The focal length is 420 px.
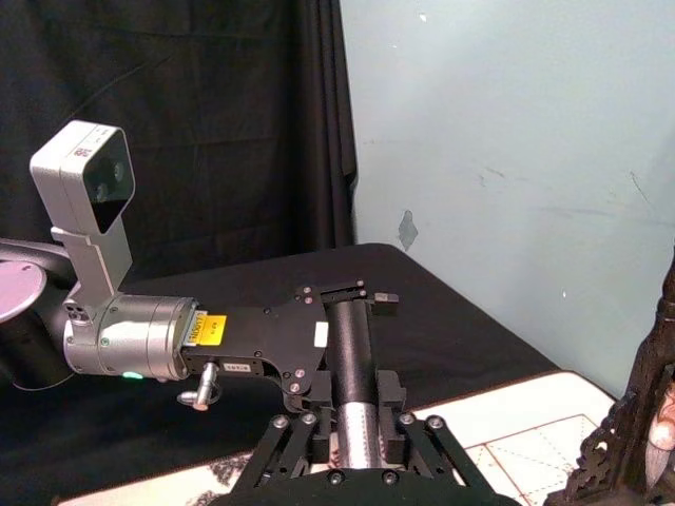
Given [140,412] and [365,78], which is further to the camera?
[365,78]

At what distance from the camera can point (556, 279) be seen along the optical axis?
1.423 feet

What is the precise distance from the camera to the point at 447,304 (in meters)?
0.571

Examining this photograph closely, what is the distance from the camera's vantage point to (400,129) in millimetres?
695

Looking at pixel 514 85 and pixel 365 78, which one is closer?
pixel 514 85

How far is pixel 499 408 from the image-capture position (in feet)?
1.252

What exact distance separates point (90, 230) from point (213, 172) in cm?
69.6

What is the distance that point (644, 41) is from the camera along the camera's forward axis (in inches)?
12.61

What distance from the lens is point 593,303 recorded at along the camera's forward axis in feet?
1.300

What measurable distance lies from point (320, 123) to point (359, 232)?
25.6cm

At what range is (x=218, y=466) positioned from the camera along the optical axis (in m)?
0.341

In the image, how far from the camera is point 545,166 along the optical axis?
1.396ft

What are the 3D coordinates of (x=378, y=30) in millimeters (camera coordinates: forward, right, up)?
(707, 74, 382)

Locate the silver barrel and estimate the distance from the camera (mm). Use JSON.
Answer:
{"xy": [358, 427], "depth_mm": 141}

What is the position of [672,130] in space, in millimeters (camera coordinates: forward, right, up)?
(310, 254, 93)

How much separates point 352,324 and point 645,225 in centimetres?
30.9

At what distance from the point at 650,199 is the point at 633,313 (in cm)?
10.0
